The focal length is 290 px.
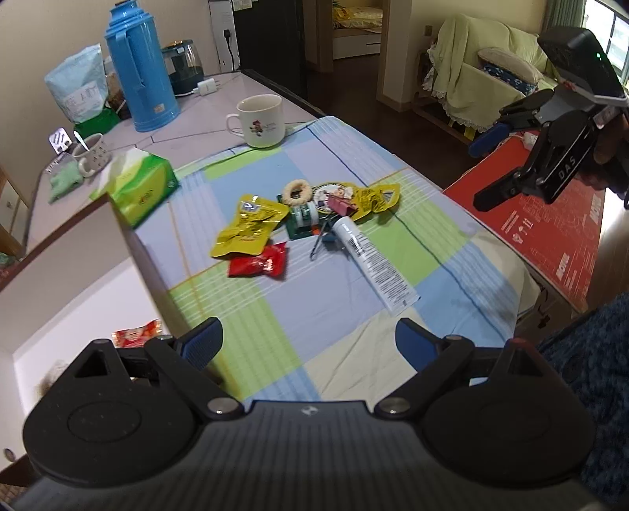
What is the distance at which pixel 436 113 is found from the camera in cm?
198.3

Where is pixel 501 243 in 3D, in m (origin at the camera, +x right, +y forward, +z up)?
(0.295, 0.377, 0.009)

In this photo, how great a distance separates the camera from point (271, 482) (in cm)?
3.8

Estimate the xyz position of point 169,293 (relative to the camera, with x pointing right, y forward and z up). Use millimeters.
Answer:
(-180, 346, -56)

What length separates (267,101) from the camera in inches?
19.72

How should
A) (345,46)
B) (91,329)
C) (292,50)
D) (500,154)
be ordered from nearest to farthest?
(91,329) → (500,154) → (292,50) → (345,46)

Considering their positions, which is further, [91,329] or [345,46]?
[345,46]

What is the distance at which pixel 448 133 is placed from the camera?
1879mm

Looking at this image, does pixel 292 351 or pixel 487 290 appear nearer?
pixel 292 351

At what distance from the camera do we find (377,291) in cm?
33.8

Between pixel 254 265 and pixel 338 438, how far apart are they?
0.313 meters

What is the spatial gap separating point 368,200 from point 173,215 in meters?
0.302

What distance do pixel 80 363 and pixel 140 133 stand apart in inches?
29.21

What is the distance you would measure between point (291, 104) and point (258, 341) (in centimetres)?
55.8

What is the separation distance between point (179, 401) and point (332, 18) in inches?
126.88

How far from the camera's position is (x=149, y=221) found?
42.6 centimetres

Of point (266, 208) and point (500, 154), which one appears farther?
point (500, 154)

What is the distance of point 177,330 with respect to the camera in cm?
22.8

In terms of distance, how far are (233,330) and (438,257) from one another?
28.0 centimetres

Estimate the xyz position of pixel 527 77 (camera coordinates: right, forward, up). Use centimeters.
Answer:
(142.4, 124.6, 112.3)

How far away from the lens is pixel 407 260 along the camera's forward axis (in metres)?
0.369

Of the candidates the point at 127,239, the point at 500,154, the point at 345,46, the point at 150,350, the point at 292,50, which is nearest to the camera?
the point at 150,350

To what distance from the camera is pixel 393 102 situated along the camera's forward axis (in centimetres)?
205.2
